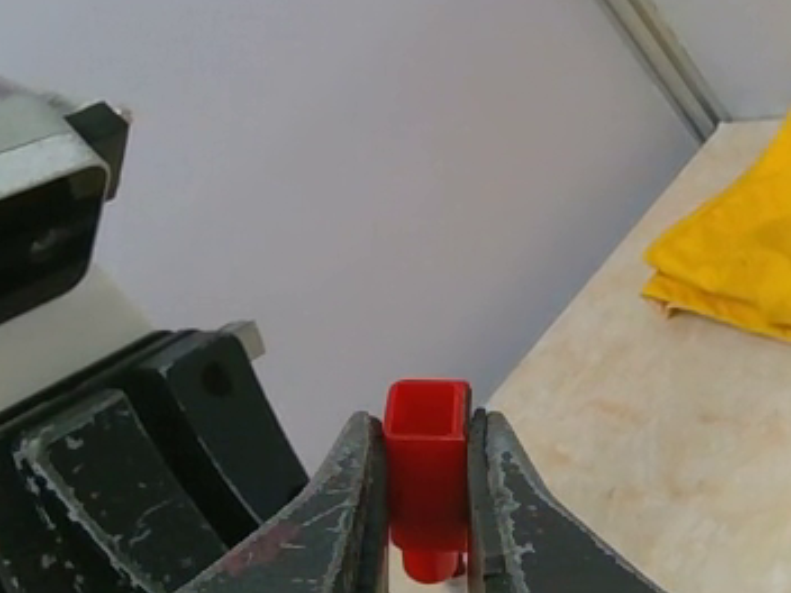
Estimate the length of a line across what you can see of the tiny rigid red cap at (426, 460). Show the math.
Physical size ≈ 2.8 cm
Endpoints: (426, 380), (426, 582)
Apparent size = 582 − 380 = 202 px
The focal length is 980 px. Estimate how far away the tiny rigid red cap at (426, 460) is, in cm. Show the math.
Depth = focal length × physical size ÷ apparent size = 980 × 2.8 ÷ 202 = 13.6 cm
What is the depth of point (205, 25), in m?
0.761
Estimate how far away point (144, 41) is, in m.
0.743
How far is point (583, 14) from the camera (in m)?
0.911
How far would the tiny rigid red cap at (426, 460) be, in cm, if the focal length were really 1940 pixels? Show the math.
Depth = focal length × physical size ÷ apparent size = 1940 × 2.8 ÷ 202 = 26.9 cm
